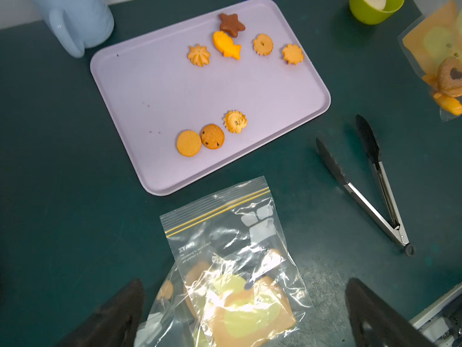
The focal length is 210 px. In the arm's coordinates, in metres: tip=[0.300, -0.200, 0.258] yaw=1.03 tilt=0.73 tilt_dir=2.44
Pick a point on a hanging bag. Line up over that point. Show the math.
Hanging bag: at (461, 57)
Where the gripper would land: (222, 251)
Gap right in the image ~ 0.306 m
Gap up in the image ~ 0.235 m
Image right, in the arm's axes = (cos(yaw), sin(yaw)) = (cos(1.03), sin(1.03)) = (0.515, 0.857)
Image up, in the arm's axes = (-sin(yaw), cos(yaw)) = (-0.857, 0.515)
Move = gap right * image right + gap up * image up = 0.306 * (0.515, 0.857) + 0.235 * (-0.857, 0.515) = (-0.044, 0.383) m
Goal = tip + move = (0.300, -0.200) + (-0.044, 0.383) = (0.256, 0.183) m
Length of the move = sqrt((-0.044)**2 + 0.383**2) = 0.386 m
Lined up already (within 0.02 m)? 0.386 >= 0.02, so no
